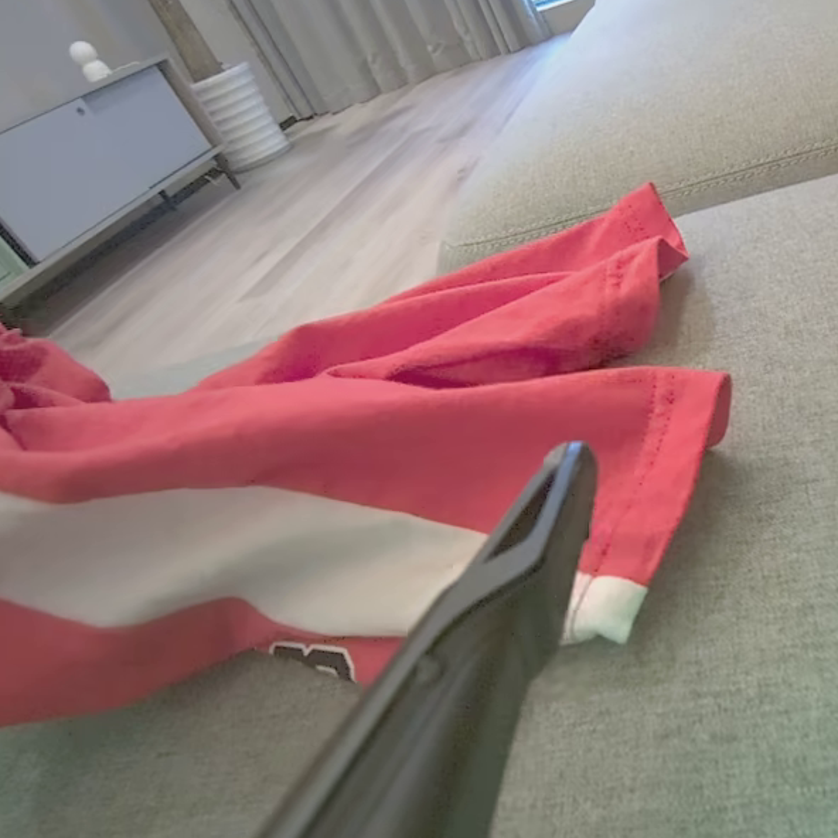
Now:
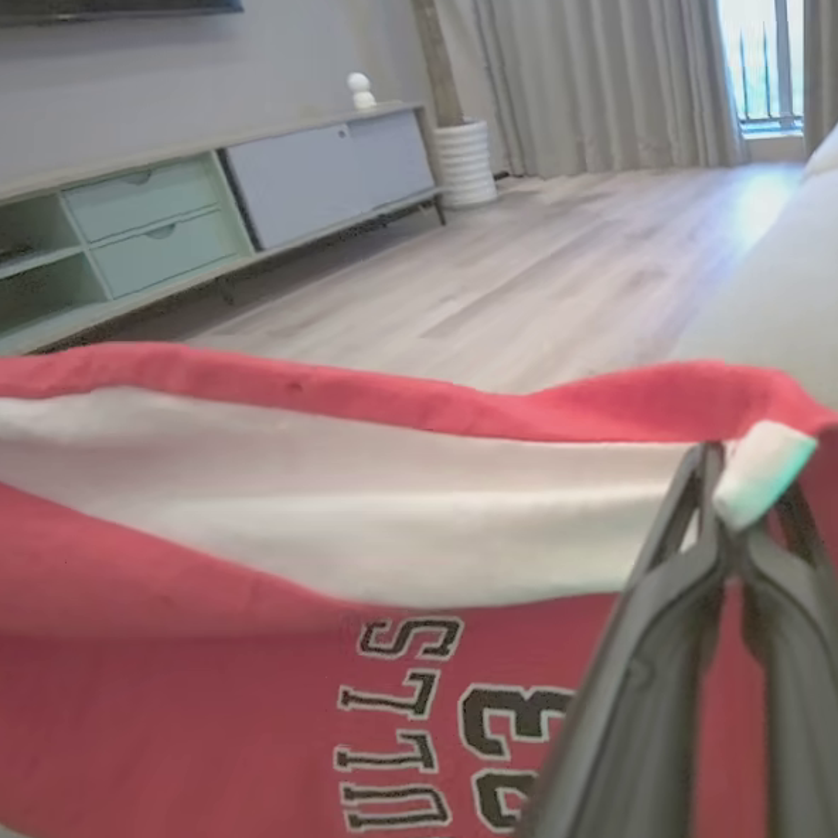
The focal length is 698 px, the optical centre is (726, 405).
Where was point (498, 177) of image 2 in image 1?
[285, 124]
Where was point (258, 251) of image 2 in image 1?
[31, 265]
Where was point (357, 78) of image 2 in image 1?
[79, 47]
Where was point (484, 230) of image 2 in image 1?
[284, 179]
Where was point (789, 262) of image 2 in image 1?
[580, 59]
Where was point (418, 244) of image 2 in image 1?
[215, 214]
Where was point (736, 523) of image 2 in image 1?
moved
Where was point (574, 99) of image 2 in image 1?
[339, 14]
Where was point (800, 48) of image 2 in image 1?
out of view
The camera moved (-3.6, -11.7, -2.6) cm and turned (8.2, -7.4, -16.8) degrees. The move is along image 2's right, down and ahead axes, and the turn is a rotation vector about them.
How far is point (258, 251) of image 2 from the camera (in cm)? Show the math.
Match in image 1: (31, 265)
Lens distortion: too large to triangulate
Depth ≈ 212.7 cm
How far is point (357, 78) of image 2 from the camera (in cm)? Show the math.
Match in image 1: (79, 47)
Lens distortion: too large to triangulate
Depth ≈ 271.5 cm
